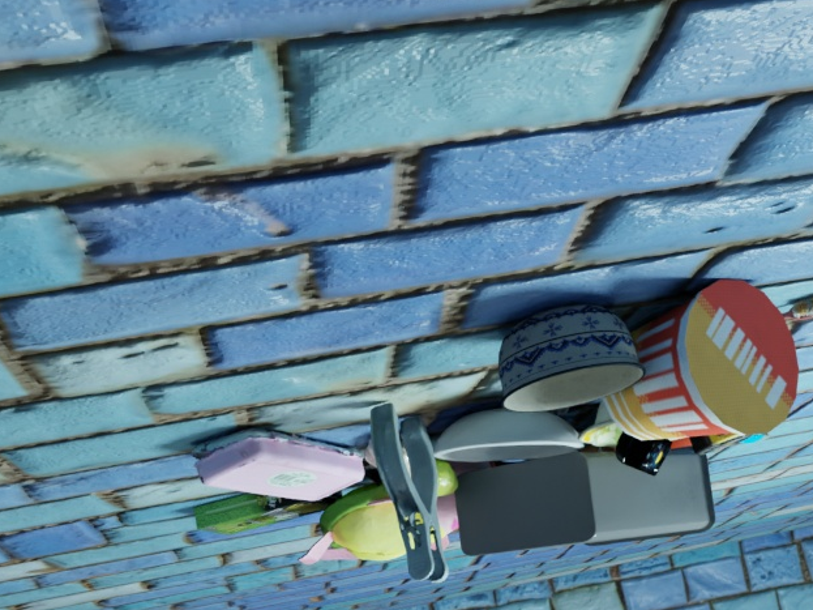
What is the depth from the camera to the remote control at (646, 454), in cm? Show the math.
Edge pixels: (616, 443), (665, 459)
True size parallel to the image plane ~ 5.0 cm
Size in pixels = sqrt((665 - 616)**2 + (459 - 443)**2) = 52 px
Focal length ~ 1200 px
Distance from the camera = focal length * true size / size in pixels = 1200 * 5.0 / 52 = 115.4 cm
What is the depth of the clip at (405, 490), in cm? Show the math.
Edge pixels: (390, 404), (436, 581)
True size parallel to the image plane ~ 17.2 cm
Size in pixels = sqrt((436 - 390)**2 + (581 - 404)**2) = 183 px
Distance from the camera = focal length * true size / size in pixels = 1200 * 17.2 / 183 = 112.8 cm
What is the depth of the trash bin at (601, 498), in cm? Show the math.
Edge pixels: (457, 509), (709, 488)
True size parallel to the image plane ~ 27.5 cm
Size in pixels = sqrt((709 - 457)**2 + (509 - 488)**2) = 253 px
Distance from the camera = focal length * true size / size in pixels = 1200 * 27.5 / 253 = 130.4 cm
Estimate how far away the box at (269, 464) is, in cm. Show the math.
Edge pixels: (195, 450), (365, 476)
True size parallel to the image plane ~ 16.4 cm
Size in pixels = sqrt((365 - 195)**2 + (476 - 450)**2) = 172 px
Distance from the camera = focal length * true size / size in pixels = 1200 * 16.4 / 172 = 114.4 cm
